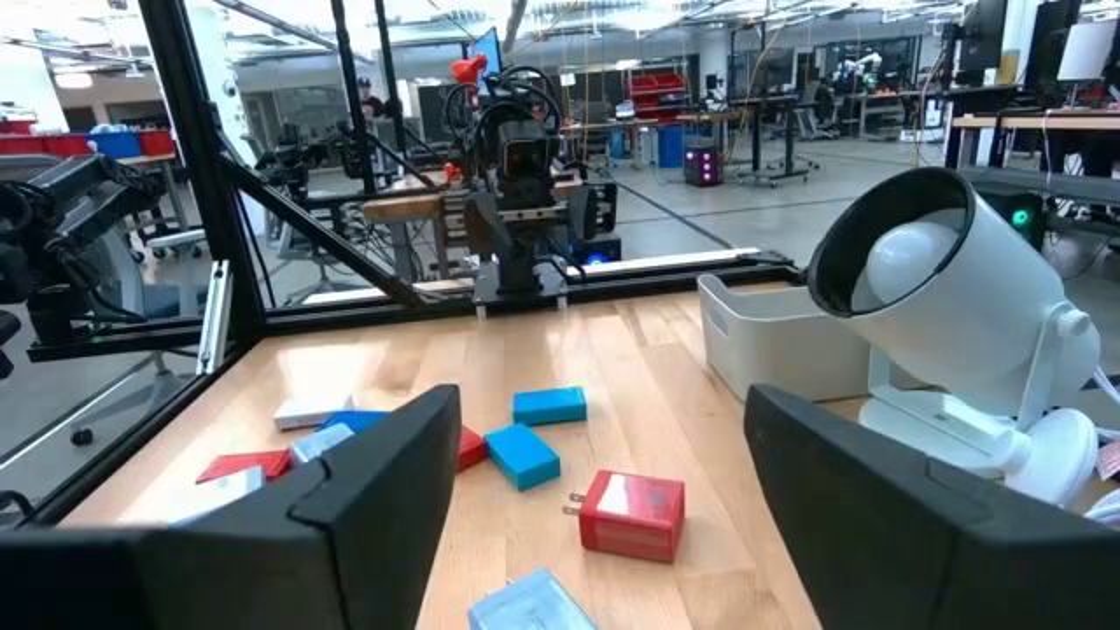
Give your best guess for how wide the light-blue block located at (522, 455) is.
0.036 m

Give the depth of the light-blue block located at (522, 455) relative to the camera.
0.411 m

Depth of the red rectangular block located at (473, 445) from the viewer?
0.432 m

